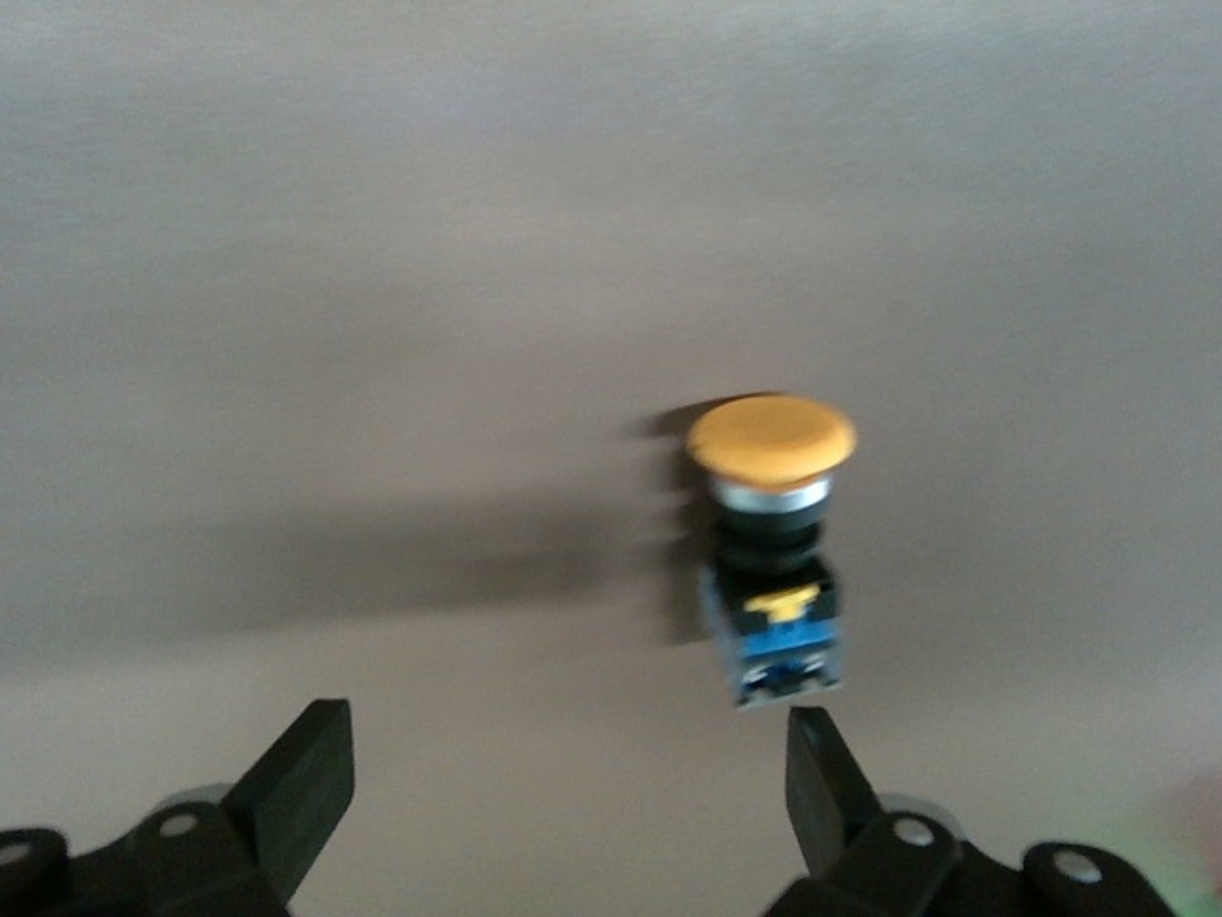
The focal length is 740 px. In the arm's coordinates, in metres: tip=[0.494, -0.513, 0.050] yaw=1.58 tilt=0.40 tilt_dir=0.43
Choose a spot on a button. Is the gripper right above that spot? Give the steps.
Button: pixel (770, 545)
Where the gripper would land: (546, 592)
Offset right in the image ≈ 0.055 m
Offset up in the image ≈ 0.026 m
Image right, in the arm's axes = (cos(yaw), sin(yaw)) = (cos(1.58), sin(1.58)) = (-0.009, 1.000)
Image up, in the arm's axes = (-sin(yaw), cos(yaw)) = (-1.000, -0.009)
Move = offset right * image right + offset up * image up = 0.055 * (-0.009, 1.000) + 0.026 * (-1.000, -0.009) = (-0.026, 0.055) m
New position = tip + move = (0.494, -0.513) + (-0.026, 0.055) = (0.468, -0.458) m
Length of the move = sqrt((-0.026)^2 + 0.055^2) = 0.061 m
Lined up (within 0.02 m)? 0.061 >= 0.02, so no
